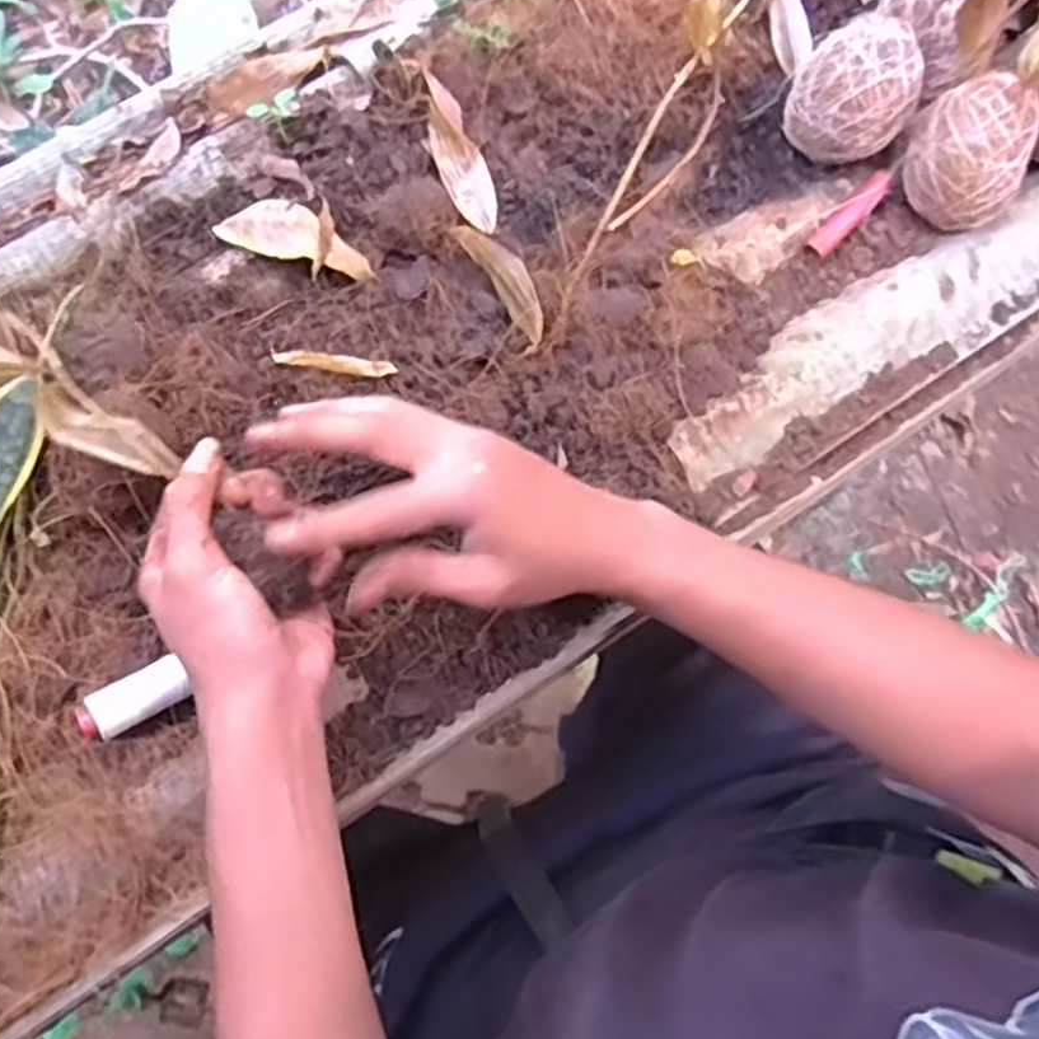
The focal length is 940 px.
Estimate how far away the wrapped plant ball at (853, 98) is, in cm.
49.9
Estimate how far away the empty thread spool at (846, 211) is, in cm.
51.5
